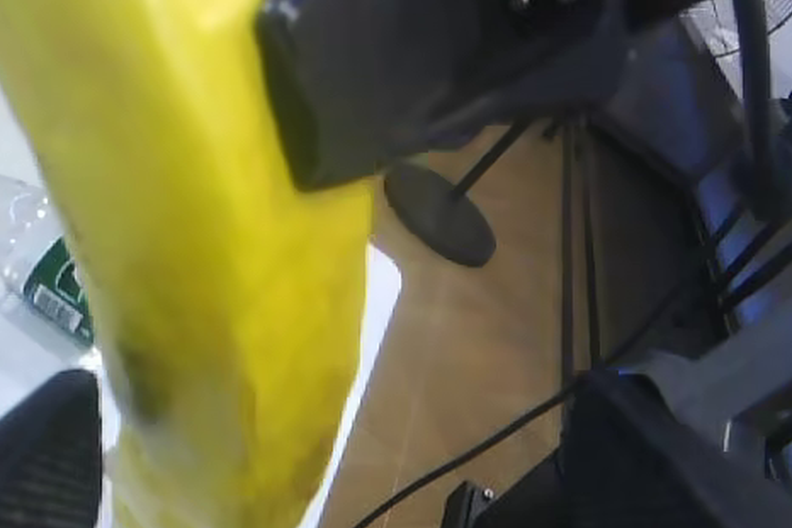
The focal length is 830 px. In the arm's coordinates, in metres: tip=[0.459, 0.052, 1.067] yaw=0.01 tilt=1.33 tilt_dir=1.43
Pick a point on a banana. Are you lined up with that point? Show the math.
Banana: at (169, 202)
Where the gripper would land if lowered vertically: (299, 462)
Offset right in the image ~ -0.037 m
Offset up in the image ~ 0.001 m
Image right, in the arm's axes = (cos(yaw), sin(yaw)) = (cos(0.01), sin(0.01)) = (1.000, 0.010)
Image up, in the arm's axes = (-sin(yaw), cos(yaw)) = (-0.010, 1.000)
Move = offset right * image right + offset up * image up = -0.037 * (1.000, 0.010) + 0.001 * (-0.010, 1.000) = (-0.037, 0.001) m
New position = tip + move = (0.459, 0.052) + (-0.037, 0.001) = (0.422, 0.053) m
Distance to move = sqrt((-0.037)**2 + 0.001**2) = 0.037 m
Lined up (within 0.02 m)? 0.037 >= 0.02, so no
